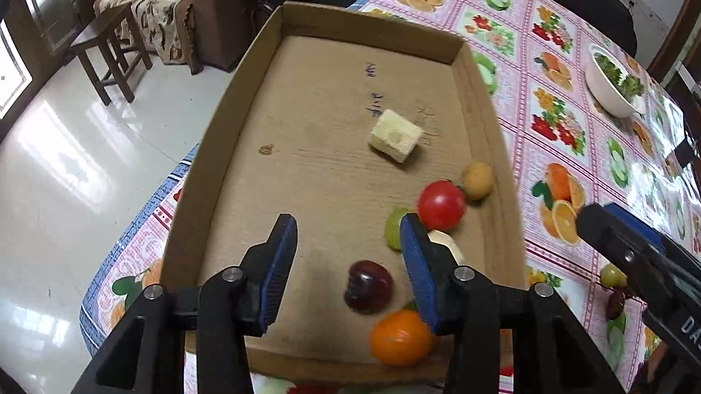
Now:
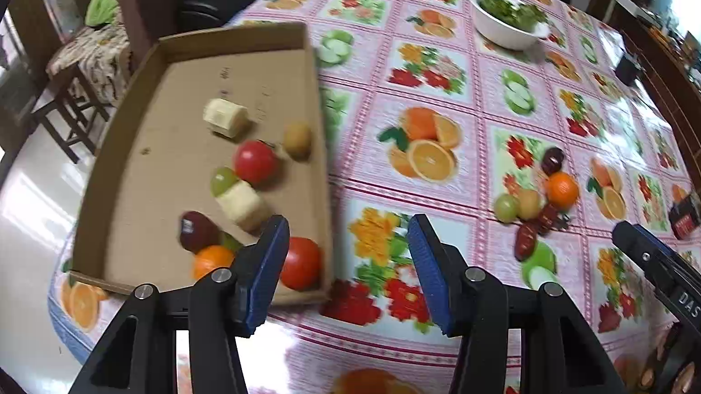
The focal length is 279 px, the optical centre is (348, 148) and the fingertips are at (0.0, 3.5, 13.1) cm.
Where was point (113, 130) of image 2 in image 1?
[223, 111]
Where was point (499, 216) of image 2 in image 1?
[604, 282]
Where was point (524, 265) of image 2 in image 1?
[609, 324]
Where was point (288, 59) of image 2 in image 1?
[439, 73]
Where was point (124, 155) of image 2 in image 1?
[233, 145]
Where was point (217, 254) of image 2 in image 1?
[411, 328]
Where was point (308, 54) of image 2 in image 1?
[470, 77]
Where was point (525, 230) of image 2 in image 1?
[617, 296]
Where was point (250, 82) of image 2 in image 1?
[402, 90]
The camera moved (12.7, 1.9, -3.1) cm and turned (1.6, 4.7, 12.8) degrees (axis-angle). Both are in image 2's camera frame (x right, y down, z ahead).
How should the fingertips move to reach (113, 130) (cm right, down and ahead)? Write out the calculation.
Match in image 1: (223, 111)
Lens distortion: too large to triangulate
Depth by eye ≈ 20.3 cm
Right of the camera ≈ -23.3 cm
Down from the camera ≈ -1.8 cm
Offset = (right, down, depth) - fingertips = (-23.3, -1.8, 20.3) - (0.0, 3.5, 13.1) = (-23.3, -5.3, 7.2) cm
If I closed now, would that point be between the fingertips? no
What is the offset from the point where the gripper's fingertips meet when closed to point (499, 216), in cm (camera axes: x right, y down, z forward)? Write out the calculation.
Match in image 1: (604, 282)
Lens distortion: too large to triangulate
Depth by eye ≈ 20.2 cm
Right of the camera ≈ 12.6 cm
Down from the camera ≈ 5.6 cm
Offset = (right, down, depth) - fingertips = (12.6, 5.6, 20.2) - (0.0, 3.5, 13.1) = (12.6, 2.1, 7.1) cm
If I closed now, would that point be between the fingertips? no
